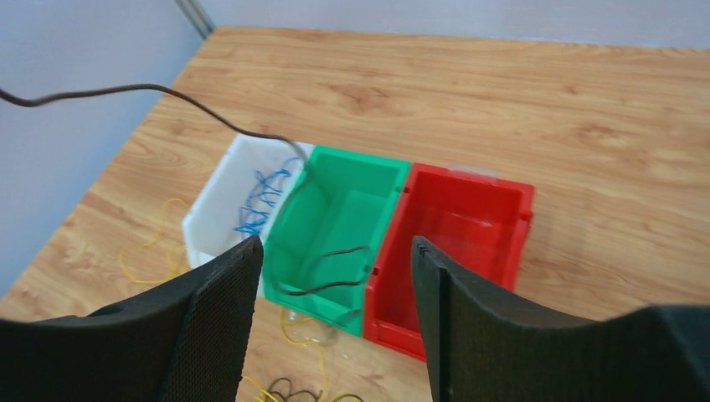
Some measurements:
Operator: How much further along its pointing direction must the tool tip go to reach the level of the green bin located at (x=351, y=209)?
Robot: 20.8 centimetres
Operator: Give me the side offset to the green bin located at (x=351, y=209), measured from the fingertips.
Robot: right by 0.5 centimetres
